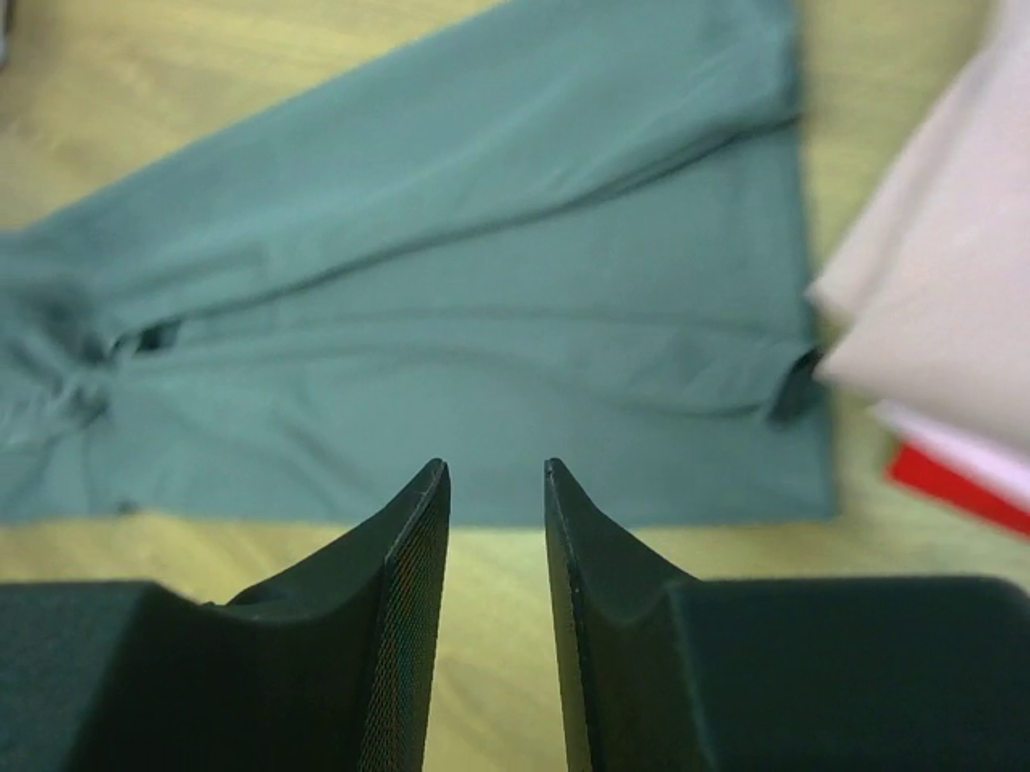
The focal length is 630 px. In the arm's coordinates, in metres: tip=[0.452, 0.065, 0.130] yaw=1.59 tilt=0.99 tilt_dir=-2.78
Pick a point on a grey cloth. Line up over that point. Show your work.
Grey cloth: pixel (509, 248)
Spot straight below the gripper: (636, 445)
Error right in the picture ~ -0.055 m
Error up in the picture ~ 0.086 m
Picture right, in the arm's axes = (cos(yaw), sin(yaw)) = (cos(1.59), sin(1.59)) = (-0.019, 1.000)
Picture up, in the arm's axes = (-sin(yaw), cos(yaw)) = (-1.000, -0.019)
Move = error right * picture right + error up * picture up = -0.055 * (-0.019, 1.000) + 0.086 * (-1.000, -0.019) = (-0.085, -0.057) m
New position = tip + move = (0.452, 0.065) + (-0.085, -0.057) = (0.367, 0.008) m
Distance to move = sqrt((-0.085)**2 + (-0.057)**2) = 0.102 m
Already lined up (within 0.02 m)? 0.102 >= 0.02, so no
